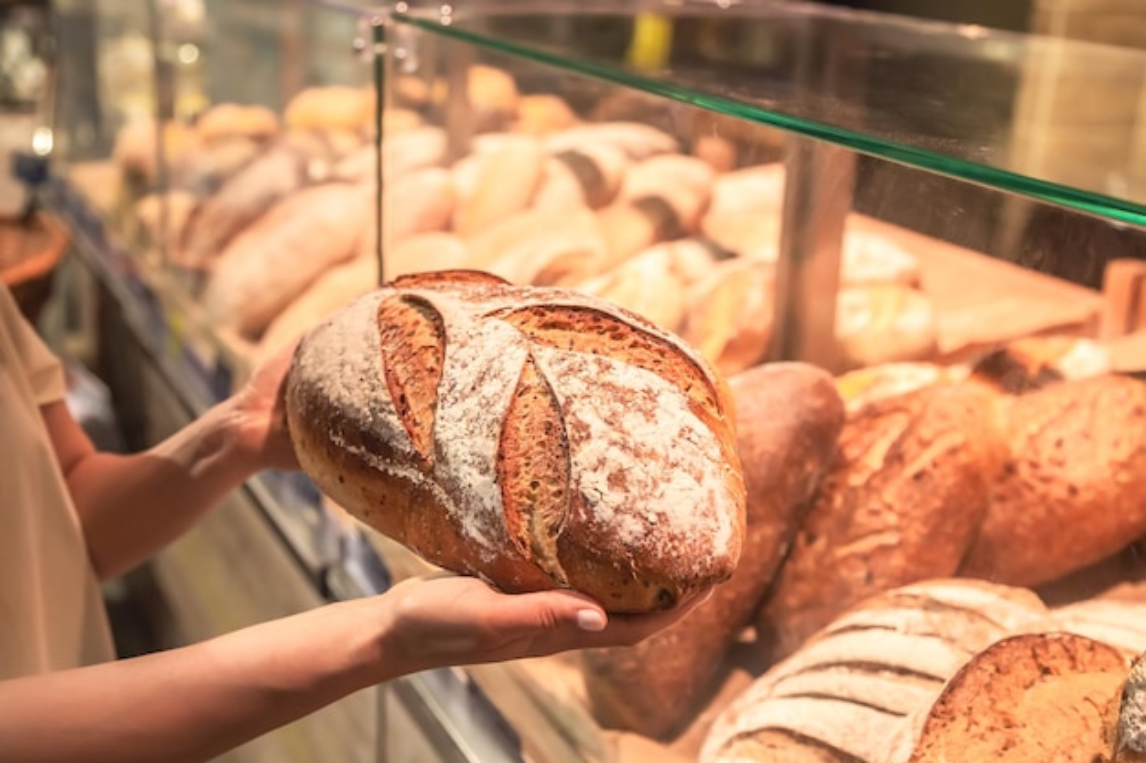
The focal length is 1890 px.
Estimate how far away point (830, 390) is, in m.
1.243
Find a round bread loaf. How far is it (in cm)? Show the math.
Position in the image: (524, 440)
Endpoints: (297, 359), (744, 516)
Apparent size = √((744 - 297)² + (516 - 359)²) = 474 px
Physical size ≈ 25.0 cm
Depth = focal length × physical size / apparent size = 1890 × 25.0 / 474 = 99.7 cm
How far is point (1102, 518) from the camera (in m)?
1.092
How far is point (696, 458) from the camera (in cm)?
96.9
